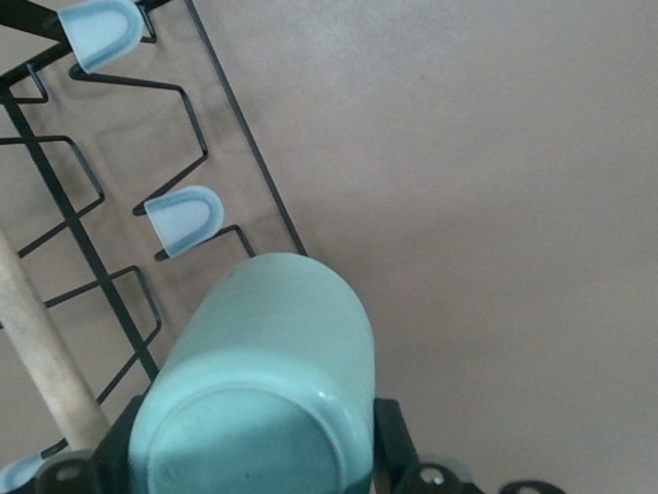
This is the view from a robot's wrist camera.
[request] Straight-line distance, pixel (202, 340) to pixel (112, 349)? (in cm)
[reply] 25.6 centimetres.
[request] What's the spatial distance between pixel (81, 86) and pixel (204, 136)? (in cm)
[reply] 8.2 centimetres.
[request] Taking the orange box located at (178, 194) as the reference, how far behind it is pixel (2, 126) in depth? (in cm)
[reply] Not in view.
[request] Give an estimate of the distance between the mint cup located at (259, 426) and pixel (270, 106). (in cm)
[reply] 23.0 centimetres.
